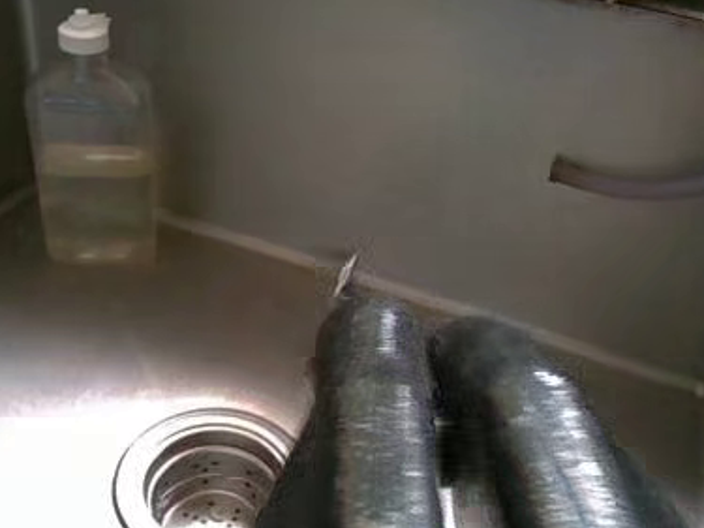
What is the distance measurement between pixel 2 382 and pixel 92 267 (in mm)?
115

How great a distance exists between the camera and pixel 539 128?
1.461 feet

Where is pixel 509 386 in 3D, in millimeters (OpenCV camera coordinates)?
(15, 12, 73)

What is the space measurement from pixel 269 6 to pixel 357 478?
0.438 m

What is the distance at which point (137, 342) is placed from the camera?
47.0cm

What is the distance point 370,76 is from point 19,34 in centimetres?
24.8

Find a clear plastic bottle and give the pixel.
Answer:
(92, 141)

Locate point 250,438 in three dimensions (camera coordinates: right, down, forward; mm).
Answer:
(-58, 100, 421)

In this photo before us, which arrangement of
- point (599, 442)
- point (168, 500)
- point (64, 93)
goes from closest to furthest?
point (599, 442)
point (168, 500)
point (64, 93)

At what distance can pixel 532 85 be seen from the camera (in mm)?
435

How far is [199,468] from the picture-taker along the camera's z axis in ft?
1.333

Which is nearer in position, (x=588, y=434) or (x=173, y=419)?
(x=588, y=434)

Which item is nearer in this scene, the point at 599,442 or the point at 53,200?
the point at 599,442

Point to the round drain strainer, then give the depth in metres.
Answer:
(207, 483), 0.401 metres

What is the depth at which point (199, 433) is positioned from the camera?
1.373 feet

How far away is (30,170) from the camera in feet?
1.845

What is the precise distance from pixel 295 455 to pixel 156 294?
1.499ft

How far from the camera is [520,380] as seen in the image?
7.4 cm

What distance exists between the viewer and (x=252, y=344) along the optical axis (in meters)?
0.480
